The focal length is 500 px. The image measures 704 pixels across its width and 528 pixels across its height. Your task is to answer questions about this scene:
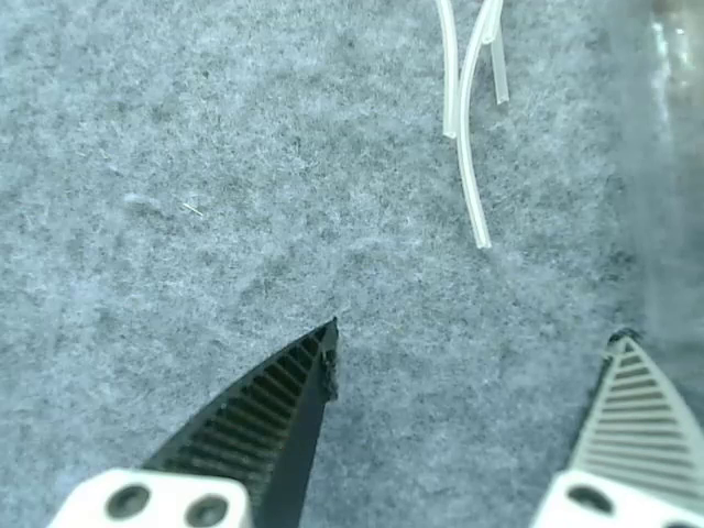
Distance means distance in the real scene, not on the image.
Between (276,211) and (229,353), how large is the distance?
0.137ft

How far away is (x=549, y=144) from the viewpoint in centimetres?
13.2

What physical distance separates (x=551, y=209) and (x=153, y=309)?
0.113 meters

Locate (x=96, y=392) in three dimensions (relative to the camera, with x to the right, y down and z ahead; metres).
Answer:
(-0.072, 0.036, 0.141)

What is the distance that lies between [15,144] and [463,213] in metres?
0.133

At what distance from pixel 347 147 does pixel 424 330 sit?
5.4cm

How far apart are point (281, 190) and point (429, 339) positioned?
5.8 centimetres

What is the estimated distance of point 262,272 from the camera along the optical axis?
0.455ft

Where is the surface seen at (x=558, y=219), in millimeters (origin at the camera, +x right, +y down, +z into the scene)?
(55, -12, 131)

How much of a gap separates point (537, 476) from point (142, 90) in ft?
0.499

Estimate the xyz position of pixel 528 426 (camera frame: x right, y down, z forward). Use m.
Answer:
(0.046, 0.042, 0.129)

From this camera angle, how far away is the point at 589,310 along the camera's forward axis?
0.129 metres

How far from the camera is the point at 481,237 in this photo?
0.132 meters

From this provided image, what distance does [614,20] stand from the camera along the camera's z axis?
0.132 meters

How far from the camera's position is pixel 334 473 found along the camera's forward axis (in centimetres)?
13.4

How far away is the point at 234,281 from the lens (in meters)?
0.139

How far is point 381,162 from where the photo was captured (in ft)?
0.448

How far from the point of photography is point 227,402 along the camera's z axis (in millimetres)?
97
